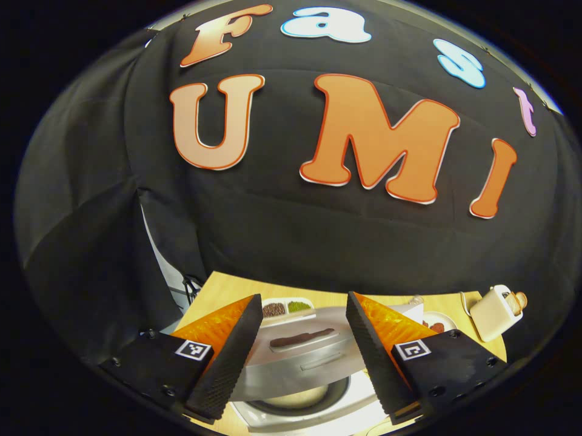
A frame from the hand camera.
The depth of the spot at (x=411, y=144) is 14.0 inches.
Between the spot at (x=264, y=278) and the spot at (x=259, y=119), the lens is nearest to the spot at (x=259, y=119).
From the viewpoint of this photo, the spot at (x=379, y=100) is 12.5 inches away.
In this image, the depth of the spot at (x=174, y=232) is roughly 29.3 inches.
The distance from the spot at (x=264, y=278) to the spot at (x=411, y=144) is 27.0 inches.
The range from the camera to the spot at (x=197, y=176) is 21.6 inches.
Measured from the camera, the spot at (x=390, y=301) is 21.5 inches away.
